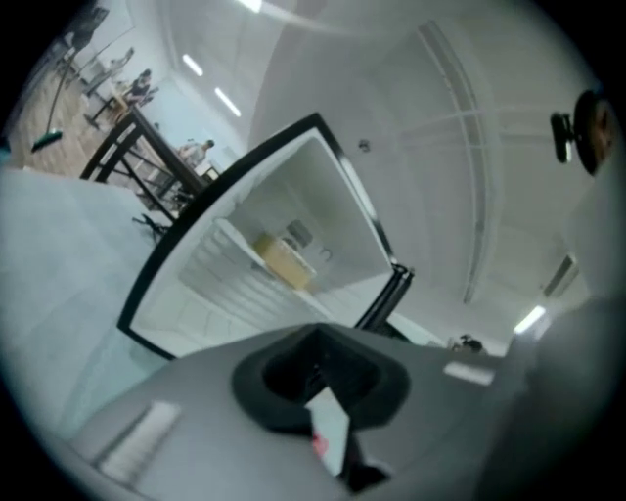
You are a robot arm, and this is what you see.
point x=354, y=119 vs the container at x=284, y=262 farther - point x=354, y=119
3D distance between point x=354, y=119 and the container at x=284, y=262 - 2671 millimeters
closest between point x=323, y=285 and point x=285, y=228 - point x=285, y=228
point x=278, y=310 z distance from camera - 451 millimeters
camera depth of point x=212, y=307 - 338 millimeters
